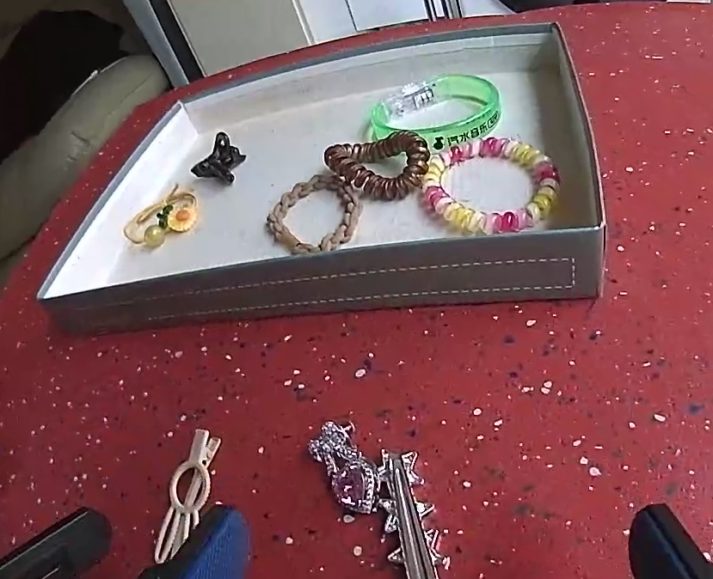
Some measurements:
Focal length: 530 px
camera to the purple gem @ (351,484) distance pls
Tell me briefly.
Somewhere near 0.163m.
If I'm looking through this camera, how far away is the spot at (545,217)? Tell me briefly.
0.219m, roughly.
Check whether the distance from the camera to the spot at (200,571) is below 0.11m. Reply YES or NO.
YES
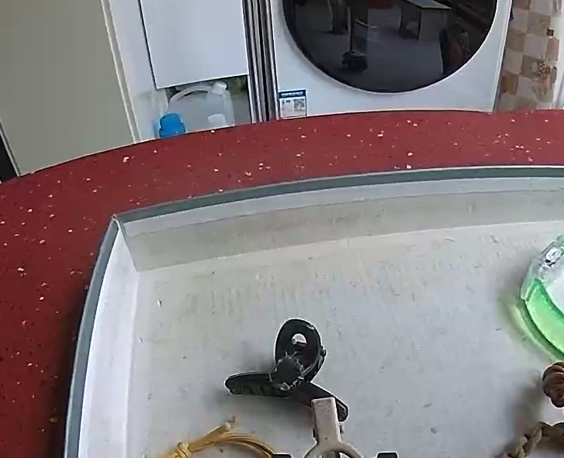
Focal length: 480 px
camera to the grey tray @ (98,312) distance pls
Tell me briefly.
Somewhere near 0.173m.
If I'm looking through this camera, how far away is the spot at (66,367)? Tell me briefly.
0.195m, roughly.
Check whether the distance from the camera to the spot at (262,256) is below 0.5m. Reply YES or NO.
YES
